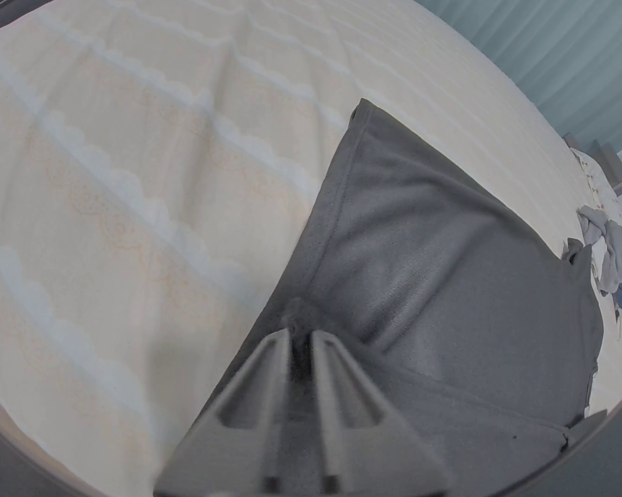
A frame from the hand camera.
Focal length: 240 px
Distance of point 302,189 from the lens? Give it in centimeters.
Point 302,189 sits about 14.8 centimeters away.

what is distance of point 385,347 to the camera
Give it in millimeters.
Roughly 131 millimeters from the viewpoint.

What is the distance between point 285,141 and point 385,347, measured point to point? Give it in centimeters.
The distance is about 14.5 centimeters.

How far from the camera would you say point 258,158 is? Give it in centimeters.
Point 258,158 sits about 14.3 centimeters away.

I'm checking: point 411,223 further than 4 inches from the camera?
Yes.

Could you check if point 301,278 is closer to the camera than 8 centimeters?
No.

